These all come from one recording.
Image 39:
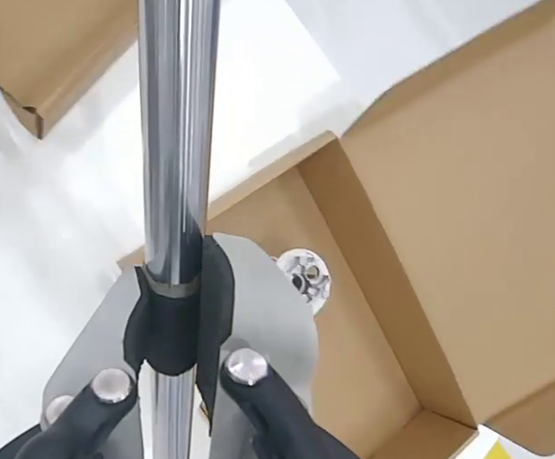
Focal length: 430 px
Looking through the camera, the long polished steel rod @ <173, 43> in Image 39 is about 8 centimeters away.
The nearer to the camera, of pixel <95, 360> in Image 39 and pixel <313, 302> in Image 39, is pixel <95, 360> in Image 39.
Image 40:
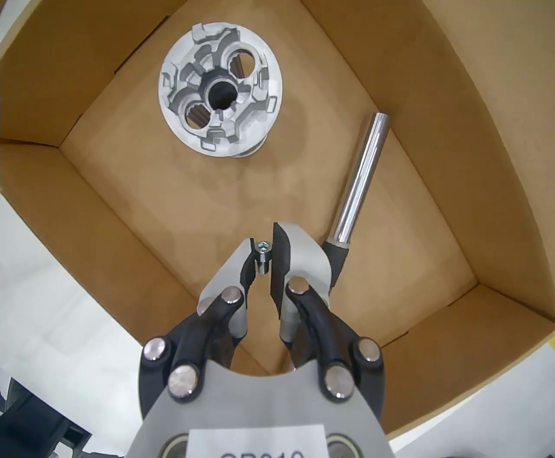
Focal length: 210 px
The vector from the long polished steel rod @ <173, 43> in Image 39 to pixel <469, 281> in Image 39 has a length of 39 centimeters.
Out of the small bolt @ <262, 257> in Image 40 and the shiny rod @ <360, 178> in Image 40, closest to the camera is the small bolt.
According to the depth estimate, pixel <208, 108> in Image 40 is 10 centimeters from the camera.
